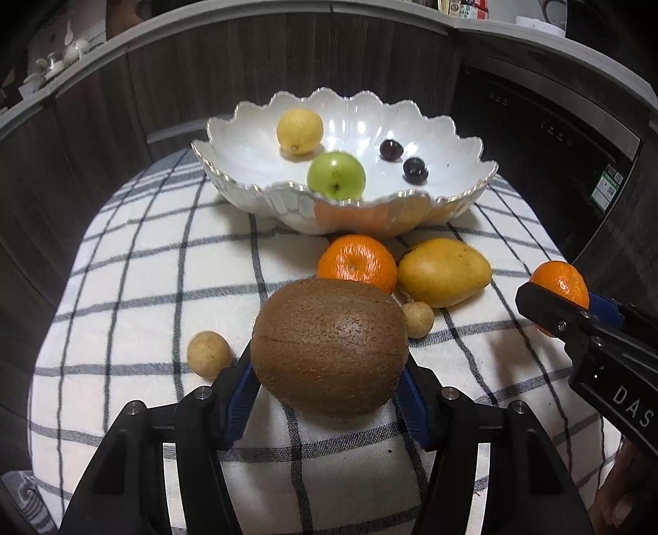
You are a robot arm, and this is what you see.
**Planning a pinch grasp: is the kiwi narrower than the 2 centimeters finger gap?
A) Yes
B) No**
B)

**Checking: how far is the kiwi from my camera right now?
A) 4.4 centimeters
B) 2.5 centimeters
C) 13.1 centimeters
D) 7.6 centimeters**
D)

